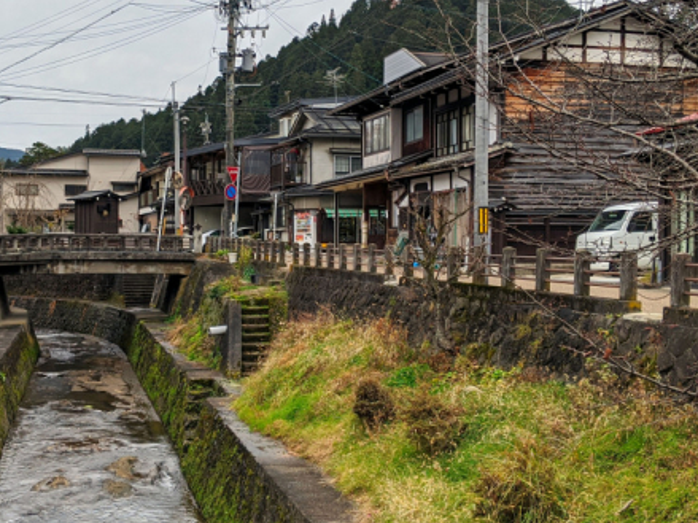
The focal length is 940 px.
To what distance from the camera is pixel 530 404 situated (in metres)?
12.7

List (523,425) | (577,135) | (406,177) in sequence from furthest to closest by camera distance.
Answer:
(406,177) > (523,425) > (577,135)

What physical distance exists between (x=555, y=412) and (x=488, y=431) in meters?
0.87

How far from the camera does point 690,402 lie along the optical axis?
33.4ft

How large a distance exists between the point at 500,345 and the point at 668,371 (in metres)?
4.42

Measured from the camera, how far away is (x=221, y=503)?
16.7 metres

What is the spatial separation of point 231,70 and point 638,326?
90.0ft

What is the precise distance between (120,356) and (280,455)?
2778cm

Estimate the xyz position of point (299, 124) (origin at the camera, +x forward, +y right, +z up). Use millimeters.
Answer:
(49800, -2652, 7304)

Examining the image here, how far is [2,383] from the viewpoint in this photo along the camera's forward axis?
2579cm

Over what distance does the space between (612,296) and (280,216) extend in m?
39.3

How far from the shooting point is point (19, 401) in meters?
28.9

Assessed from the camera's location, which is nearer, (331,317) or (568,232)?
(331,317)

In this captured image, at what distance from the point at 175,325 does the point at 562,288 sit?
23154 millimetres

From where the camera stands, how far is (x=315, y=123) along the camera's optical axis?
4801 cm

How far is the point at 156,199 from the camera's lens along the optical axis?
63926 millimetres

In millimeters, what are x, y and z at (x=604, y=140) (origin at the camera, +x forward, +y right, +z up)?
(6918, 1853, 879)

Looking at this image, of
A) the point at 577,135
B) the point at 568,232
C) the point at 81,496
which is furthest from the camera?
the point at 568,232

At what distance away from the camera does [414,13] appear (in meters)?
61.9

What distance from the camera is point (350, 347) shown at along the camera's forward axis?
62.9ft

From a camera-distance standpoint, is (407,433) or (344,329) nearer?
(407,433)

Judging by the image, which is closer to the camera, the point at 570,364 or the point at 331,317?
the point at 570,364

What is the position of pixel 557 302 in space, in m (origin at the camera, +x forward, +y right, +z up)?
(14.31, 3.12, -0.62)
